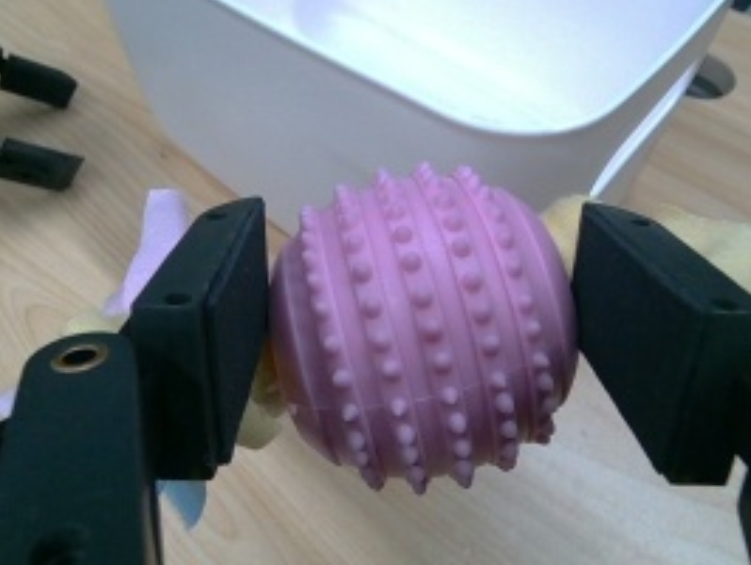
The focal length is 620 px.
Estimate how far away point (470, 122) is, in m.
0.16
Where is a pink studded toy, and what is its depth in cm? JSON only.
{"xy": [424, 343], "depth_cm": 9.1}
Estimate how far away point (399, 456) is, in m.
0.09
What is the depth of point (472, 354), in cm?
9.1
